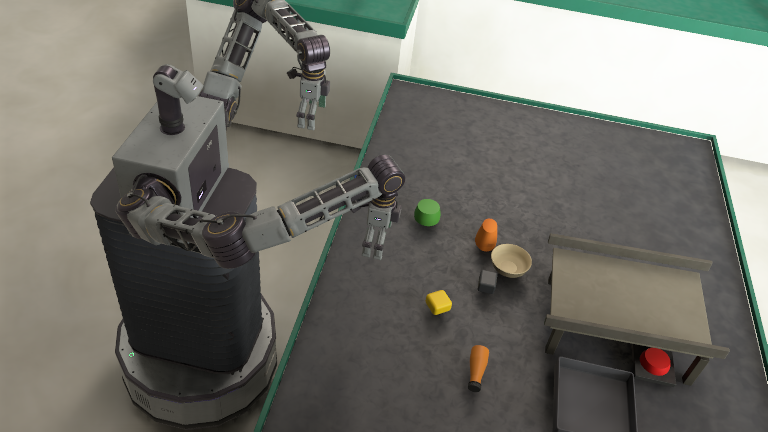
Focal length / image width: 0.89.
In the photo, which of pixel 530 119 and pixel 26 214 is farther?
pixel 26 214

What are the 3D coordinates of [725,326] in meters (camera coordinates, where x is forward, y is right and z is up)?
(2.046, 1.019, -0.330)

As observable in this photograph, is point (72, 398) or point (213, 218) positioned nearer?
point (213, 218)

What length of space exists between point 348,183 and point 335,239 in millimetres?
560

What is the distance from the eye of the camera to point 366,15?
3281 mm

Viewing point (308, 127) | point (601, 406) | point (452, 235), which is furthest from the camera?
point (452, 235)

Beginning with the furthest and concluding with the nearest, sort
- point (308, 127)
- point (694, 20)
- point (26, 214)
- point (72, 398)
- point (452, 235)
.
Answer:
point (694, 20)
point (26, 214)
point (72, 398)
point (452, 235)
point (308, 127)

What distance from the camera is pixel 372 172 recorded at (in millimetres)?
1637

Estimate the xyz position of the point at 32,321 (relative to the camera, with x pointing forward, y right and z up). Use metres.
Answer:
(2.872, -1.473, -0.442)

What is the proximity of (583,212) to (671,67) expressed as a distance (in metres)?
1.868

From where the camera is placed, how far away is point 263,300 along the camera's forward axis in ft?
8.987

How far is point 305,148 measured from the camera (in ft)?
12.671

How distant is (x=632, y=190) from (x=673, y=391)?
2.745ft

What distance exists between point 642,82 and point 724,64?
421mm

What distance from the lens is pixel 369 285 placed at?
2.033 metres

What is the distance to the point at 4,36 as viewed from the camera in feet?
14.429

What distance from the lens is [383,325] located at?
1.932m

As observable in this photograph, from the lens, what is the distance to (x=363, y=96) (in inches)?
140.67

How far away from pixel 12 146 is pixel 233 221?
2669 millimetres

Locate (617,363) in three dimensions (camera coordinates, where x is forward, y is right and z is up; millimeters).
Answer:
(1912, 651, -411)

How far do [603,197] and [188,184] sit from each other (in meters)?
1.417

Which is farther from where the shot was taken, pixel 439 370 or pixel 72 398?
pixel 72 398

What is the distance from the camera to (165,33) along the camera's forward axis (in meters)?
4.603
